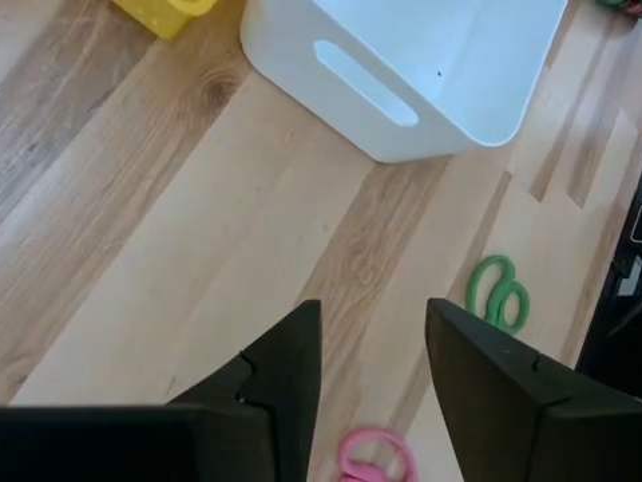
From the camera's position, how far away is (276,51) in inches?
8.16

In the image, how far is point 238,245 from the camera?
0.746 feet

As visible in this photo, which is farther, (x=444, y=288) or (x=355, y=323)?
(x=444, y=288)

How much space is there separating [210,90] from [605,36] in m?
0.357

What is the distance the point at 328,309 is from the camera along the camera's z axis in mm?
246

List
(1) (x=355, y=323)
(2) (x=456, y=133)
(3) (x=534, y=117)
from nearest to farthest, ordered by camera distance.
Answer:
(2) (x=456, y=133), (1) (x=355, y=323), (3) (x=534, y=117)

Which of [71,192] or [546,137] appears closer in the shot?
[71,192]

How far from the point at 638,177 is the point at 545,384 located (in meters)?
0.418

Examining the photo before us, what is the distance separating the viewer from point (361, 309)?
0.836 ft

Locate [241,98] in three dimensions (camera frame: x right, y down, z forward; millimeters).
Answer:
(-42, -76, 233)

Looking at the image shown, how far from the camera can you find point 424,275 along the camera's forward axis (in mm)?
275

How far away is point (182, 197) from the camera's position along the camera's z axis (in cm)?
21.7

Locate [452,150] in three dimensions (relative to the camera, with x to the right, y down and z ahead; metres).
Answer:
(0.064, -0.044, 0.207)

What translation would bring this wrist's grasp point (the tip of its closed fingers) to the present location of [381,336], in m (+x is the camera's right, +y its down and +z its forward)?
(0.022, 0.037, 0.151)

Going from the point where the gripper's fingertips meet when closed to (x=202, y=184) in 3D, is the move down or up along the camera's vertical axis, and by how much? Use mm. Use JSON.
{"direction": "up", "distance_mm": 49}

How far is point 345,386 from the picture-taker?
0.811ft

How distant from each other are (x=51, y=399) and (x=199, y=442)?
19.5cm

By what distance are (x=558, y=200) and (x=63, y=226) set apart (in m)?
0.332

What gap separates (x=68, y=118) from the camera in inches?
7.85

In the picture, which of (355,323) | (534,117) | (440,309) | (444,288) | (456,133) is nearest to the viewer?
(440,309)

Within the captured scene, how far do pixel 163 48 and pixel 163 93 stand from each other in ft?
0.074

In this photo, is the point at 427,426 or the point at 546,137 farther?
the point at 546,137

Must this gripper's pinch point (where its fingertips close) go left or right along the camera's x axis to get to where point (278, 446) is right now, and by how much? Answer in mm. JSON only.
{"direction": "left", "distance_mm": 21}

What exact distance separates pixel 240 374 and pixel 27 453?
3.3 centimetres

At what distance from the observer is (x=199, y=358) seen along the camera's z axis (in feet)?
0.708

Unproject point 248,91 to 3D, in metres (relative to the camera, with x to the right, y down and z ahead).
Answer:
(-0.039, -0.080, 0.234)

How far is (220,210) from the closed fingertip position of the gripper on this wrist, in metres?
0.138
